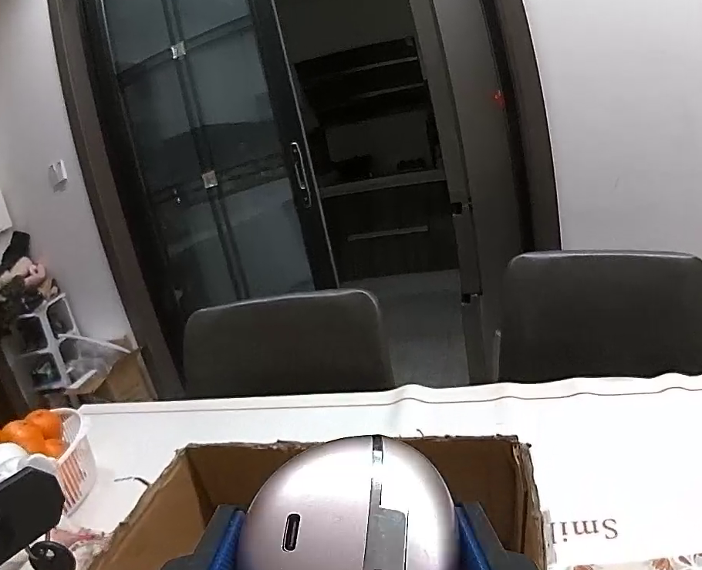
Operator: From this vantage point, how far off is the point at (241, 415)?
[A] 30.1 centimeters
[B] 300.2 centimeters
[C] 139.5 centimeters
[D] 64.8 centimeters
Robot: [D] 64.8 centimeters
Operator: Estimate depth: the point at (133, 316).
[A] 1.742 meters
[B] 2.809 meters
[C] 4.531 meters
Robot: [A] 1.742 meters
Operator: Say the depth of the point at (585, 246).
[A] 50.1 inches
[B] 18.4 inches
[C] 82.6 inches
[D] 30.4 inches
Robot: [A] 50.1 inches
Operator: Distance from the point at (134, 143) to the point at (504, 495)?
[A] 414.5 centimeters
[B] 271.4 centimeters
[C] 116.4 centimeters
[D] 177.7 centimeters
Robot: [D] 177.7 centimeters
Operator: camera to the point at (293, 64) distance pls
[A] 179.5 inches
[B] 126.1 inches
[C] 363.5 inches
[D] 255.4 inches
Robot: [B] 126.1 inches
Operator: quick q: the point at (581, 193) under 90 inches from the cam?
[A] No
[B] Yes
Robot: [B] Yes
